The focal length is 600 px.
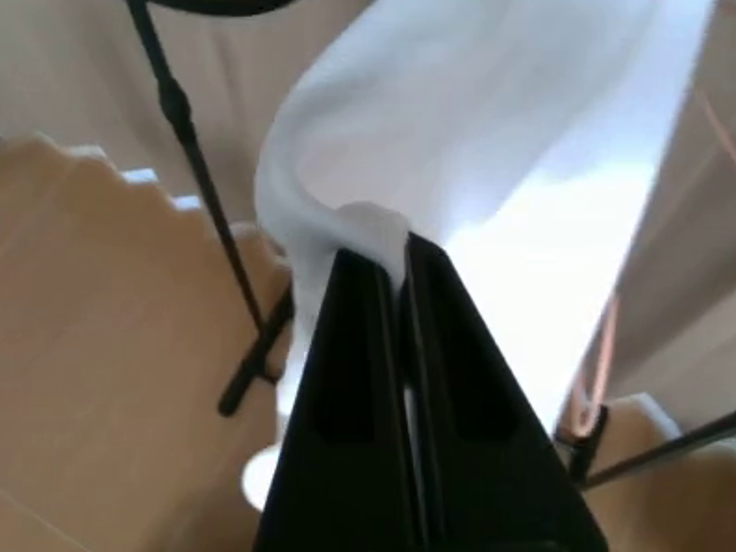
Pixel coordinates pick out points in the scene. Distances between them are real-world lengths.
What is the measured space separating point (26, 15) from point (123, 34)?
0.268 metres

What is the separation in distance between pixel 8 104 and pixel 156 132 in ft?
1.881

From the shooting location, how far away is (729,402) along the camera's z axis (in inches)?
42.10

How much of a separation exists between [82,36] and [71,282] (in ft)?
2.215

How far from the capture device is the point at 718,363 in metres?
1.038

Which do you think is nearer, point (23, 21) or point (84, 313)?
point (23, 21)

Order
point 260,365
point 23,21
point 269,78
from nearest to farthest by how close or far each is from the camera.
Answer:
point 269,78
point 23,21
point 260,365

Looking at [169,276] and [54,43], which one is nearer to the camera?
[54,43]

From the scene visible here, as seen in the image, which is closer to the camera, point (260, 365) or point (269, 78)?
point (269, 78)

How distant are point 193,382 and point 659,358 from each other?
37.97 inches

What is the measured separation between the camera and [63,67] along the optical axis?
1208 millimetres

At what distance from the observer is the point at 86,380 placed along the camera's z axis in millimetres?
1380

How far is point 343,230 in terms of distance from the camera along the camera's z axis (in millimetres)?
130

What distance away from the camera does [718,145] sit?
65.2 cm

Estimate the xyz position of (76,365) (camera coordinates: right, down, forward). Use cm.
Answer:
(-69.3, 21.4, 139.6)

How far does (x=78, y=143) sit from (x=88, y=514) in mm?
930

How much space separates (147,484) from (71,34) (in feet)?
3.020

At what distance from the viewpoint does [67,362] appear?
4.592ft

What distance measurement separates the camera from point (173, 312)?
57.28 inches

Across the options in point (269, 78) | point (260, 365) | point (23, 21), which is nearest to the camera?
point (269, 78)

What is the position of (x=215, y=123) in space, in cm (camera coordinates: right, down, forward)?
(-28.6, -28.7, 111.6)

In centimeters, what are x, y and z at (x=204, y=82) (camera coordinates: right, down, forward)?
(-27.6, -32.7, 100.2)

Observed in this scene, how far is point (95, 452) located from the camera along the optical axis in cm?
130.6
